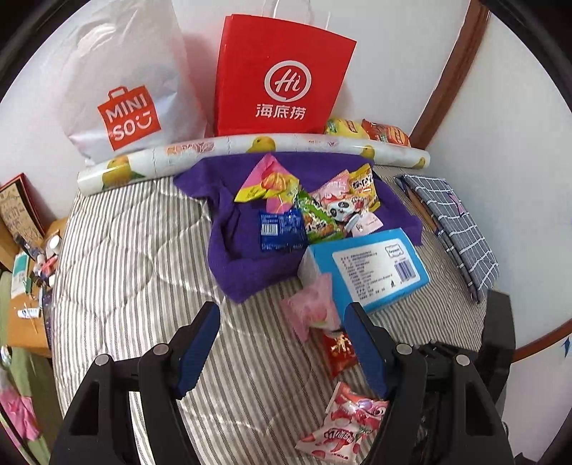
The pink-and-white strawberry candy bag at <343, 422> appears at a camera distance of 16.1 cm.
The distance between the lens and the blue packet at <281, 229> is 25.5 cm.
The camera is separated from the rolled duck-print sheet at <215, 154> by 31.7 cm.
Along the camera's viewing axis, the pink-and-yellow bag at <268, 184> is 26.2 cm out.
